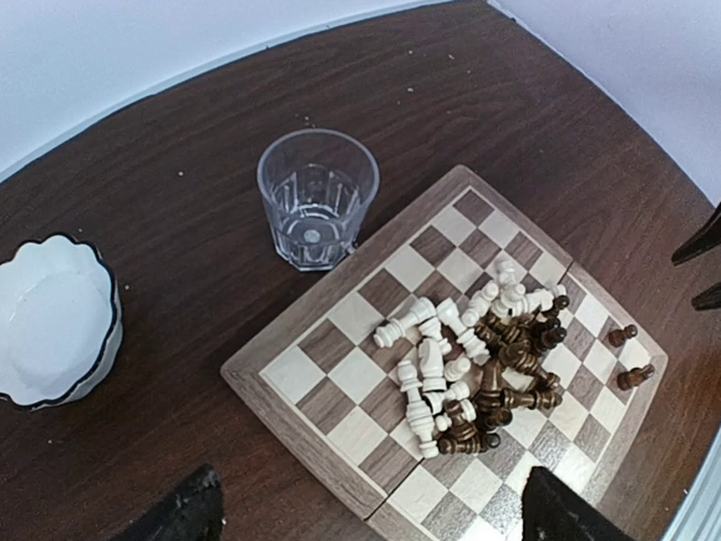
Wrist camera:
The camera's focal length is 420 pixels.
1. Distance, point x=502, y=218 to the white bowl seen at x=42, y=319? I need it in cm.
about 41.4 cm
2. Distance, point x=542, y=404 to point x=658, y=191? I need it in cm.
about 39.4 cm
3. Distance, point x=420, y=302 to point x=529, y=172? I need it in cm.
about 24.0 cm
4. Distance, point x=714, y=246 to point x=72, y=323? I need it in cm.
about 46.0 cm
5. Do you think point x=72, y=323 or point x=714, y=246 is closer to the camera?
point x=714, y=246
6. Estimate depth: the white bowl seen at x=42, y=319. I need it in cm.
about 28.1 cm
